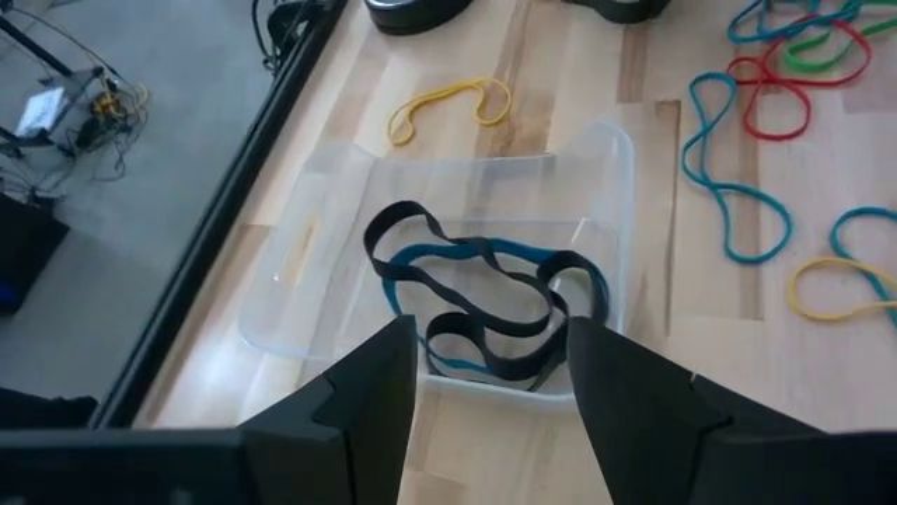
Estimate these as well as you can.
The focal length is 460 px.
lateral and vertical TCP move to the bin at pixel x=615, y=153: 10.0 centimeters right / 1.6 centimeters up
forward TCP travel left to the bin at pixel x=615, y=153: 21.7 centimeters
